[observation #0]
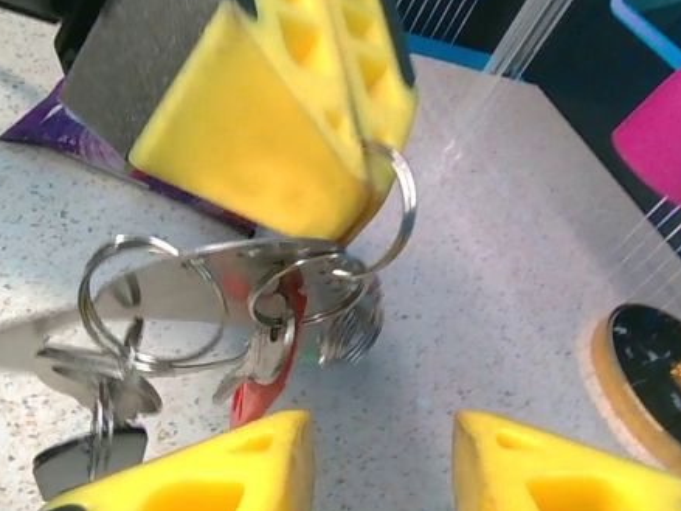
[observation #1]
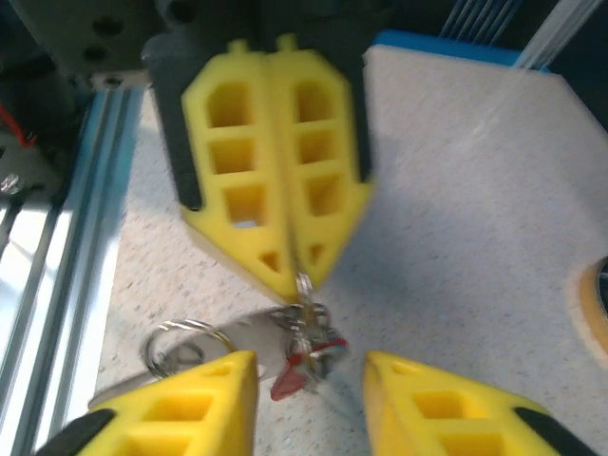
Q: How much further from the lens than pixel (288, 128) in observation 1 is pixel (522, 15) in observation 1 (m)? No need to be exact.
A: roughly 0.58 m
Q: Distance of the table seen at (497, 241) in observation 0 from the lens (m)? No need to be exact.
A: roughly 0.53 m
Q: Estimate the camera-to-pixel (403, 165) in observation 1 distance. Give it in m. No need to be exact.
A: roughly 0.44 m
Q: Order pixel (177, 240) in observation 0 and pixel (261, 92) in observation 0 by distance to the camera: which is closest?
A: pixel (261, 92) in observation 0
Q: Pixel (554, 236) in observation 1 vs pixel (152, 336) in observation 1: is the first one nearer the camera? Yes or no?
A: no
